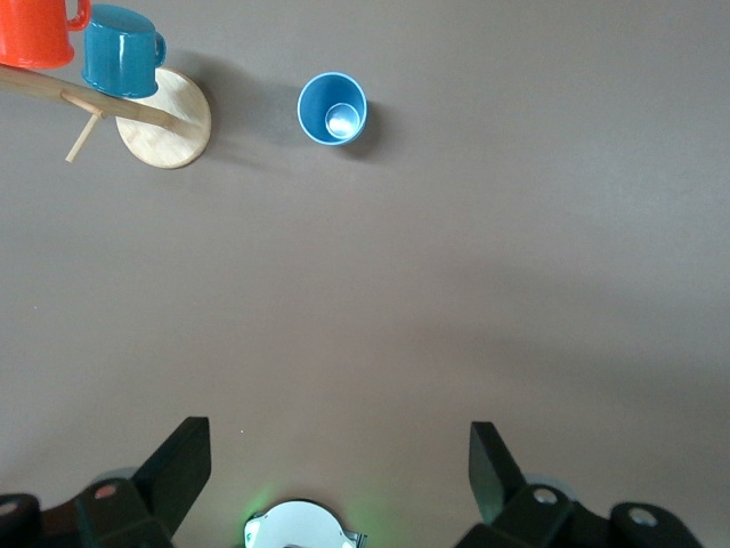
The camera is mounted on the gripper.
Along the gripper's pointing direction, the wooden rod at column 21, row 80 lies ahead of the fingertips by 8.5 inches.
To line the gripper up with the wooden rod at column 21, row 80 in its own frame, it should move 10.8 inches left and 8.1 inches up.
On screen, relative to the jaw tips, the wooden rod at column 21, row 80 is higher.
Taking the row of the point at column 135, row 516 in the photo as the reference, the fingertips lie above it.
